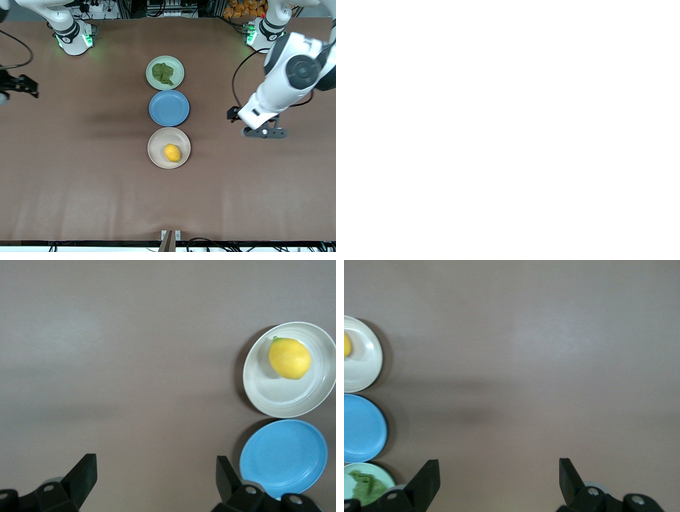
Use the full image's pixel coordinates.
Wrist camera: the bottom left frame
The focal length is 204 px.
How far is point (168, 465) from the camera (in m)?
0.451
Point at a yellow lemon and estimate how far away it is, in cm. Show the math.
Pixel: (289, 357)
Edges: (284, 377), (294, 339)
Span in the image = √((294 - 284)² + (377 - 339)²) = 39 px
True span ≈ 7.0 cm
Depth = focal length × true span / span in the image = 204 × 7.0 / 39 = 36.6 cm
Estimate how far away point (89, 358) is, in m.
0.402
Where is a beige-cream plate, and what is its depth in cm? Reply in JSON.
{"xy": [284, 403], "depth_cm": 41.3}
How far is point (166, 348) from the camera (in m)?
0.402
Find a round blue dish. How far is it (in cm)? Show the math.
Pixel: (284, 457)
Edges: (252, 436), (319, 477)
Span in the image = √((319 - 252)² + (477 - 436)²) = 79 px
True span ≈ 17.3 cm
Depth = focal length × true span / span in the image = 204 × 17.3 / 79 = 44.7 cm
